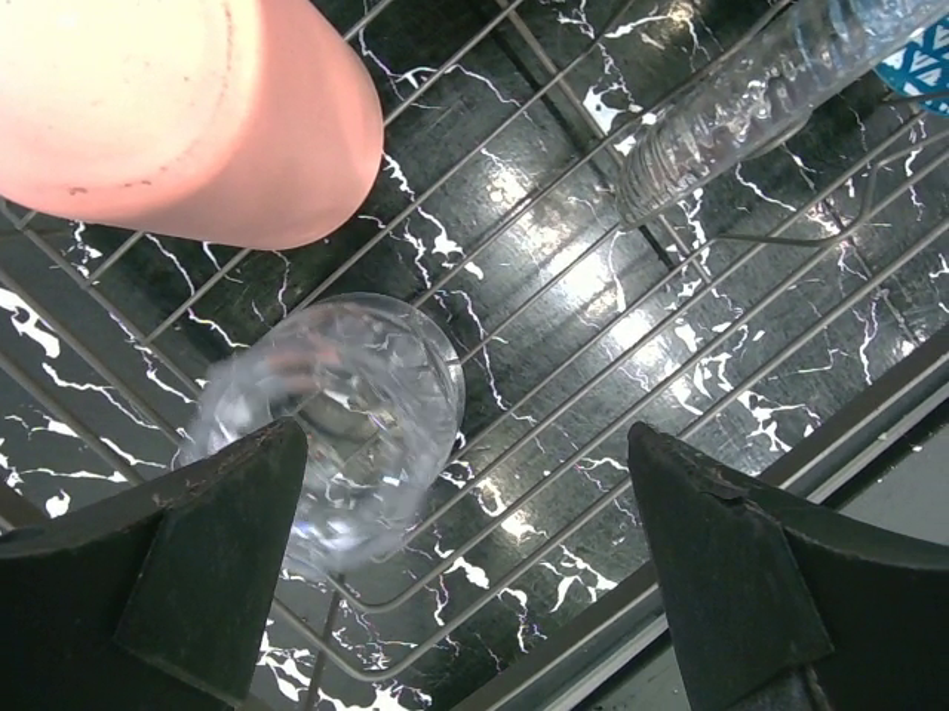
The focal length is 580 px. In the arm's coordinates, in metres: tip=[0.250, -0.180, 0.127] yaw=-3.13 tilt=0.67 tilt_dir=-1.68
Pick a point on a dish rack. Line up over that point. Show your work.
Dish rack: pixel (679, 322)
Going straight down, the gripper lands at: (449, 354)
Offset right in the picture ≈ 0.109 m
Offset up in the picture ≈ 0.014 m
Picture right, in the arm's axes = (cos(yaw), sin(yaw)) = (cos(-3.13), sin(-3.13)) = (-1.000, -0.012)
Picture up, in the arm's axes = (-sin(yaw), cos(yaw)) = (0.012, -1.000)
Move = offset right × picture right + offset up × picture up = 0.109 × (-1.000, -0.012) + 0.014 × (0.012, -1.000) = (-0.109, -0.015) m
Target = tip + move = (0.250, -0.180) + (-0.109, -0.015) = (0.141, -0.195) m
Length of the move = √((-0.109)² + (-0.015)²) = 0.110 m
Lined up before moving (within 0.02 m)? 0.110 ≥ 0.02, so no
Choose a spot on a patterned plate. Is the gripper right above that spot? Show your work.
Patterned plate: pixel (914, 70)
Going straight down, the gripper lands at: (449, 354)
Offset right in the picture ≈ 0.174 m
Offset up in the picture ≈ 0.115 m
Picture right, in the arm's axes = (cos(yaw), sin(yaw)) = (cos(-3.13), sin(-3.13)) = (-1.000, -0.012)
Picture up, in the arm's axes = (-sin(yaw), cos(yaw)) = (0.012, -1.000)
Move = offset right × picture right + offset up × picture up = 0.174 × (-1.000, -0.012) + 0.115 × (0.012, -1.000) = (-0.173, -0.117) m
Target = tip + move = (0.250, -0.180) + (-0.173, -0.117) = (0.077, -0.297) m
Length of the move = √((-0.173)² + (-0.117)²) = 0.209 m
Lined up (within 0.02 m)? 0.209 ≥ 0.02, so no
